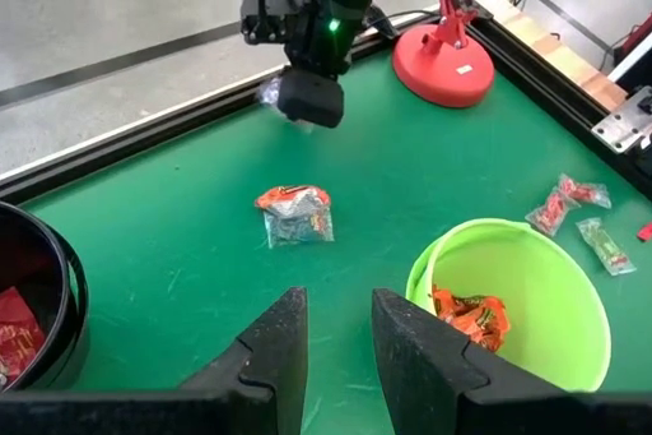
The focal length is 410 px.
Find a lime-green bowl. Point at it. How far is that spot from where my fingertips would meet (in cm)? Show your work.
Where the fingertips would meet: pixel (342, 305), depth ≈ 11.0 cm
Lime-green bowl: pixel (555, 276), depth ≈ 34.3 cm
Ahead = object depth − fingertip depth = 34.3 − 11.0 = 23.3 cm
Right of the fingertips ≈ 20.1 cm
Down from the fingertips ≈ 1.7 cm
Straight-line distance = √(ahead² + right² + down²) = √(23.3² + 20.1² + 1.7²) = 30.8 cm
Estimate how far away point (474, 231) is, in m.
0.342
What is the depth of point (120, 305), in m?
0.366
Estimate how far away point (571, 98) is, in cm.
61.9
